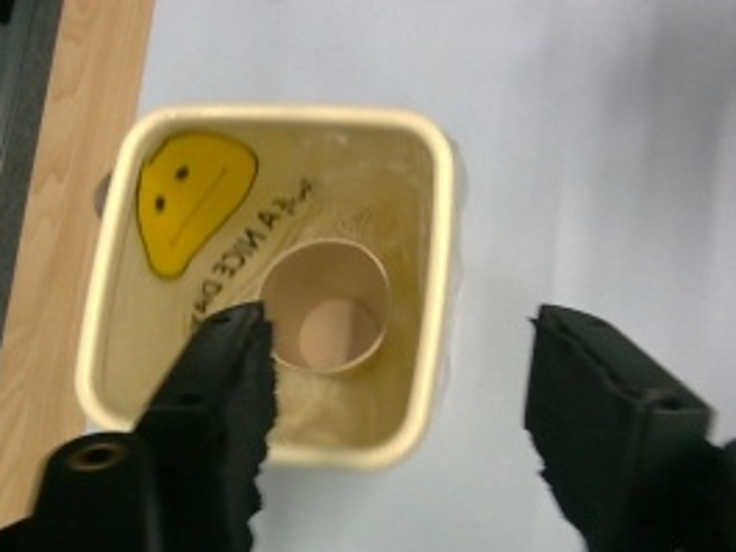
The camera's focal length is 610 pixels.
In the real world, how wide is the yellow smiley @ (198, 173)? 6.8cm
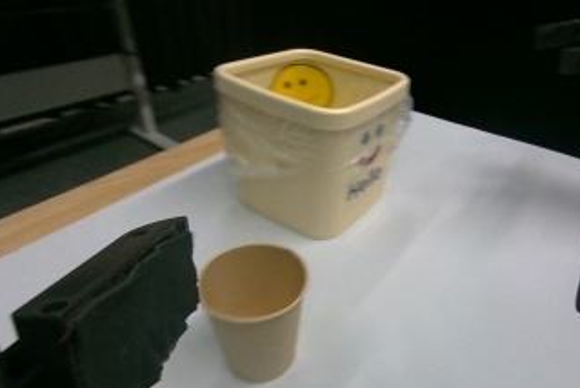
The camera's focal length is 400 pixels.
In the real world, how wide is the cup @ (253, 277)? 5.6cm
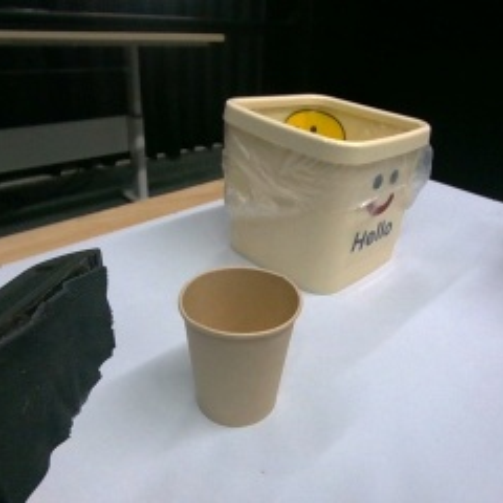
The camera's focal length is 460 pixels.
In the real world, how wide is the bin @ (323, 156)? 19.3cm
